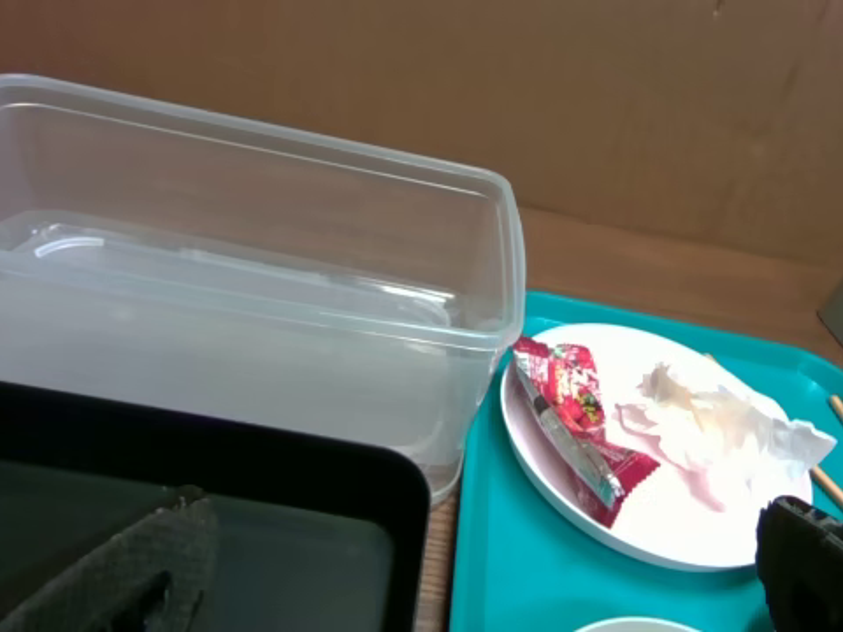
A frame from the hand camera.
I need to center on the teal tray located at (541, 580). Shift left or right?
right
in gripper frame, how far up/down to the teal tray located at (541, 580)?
Down by 152 millimetres.
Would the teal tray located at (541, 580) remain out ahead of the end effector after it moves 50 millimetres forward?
Yes.
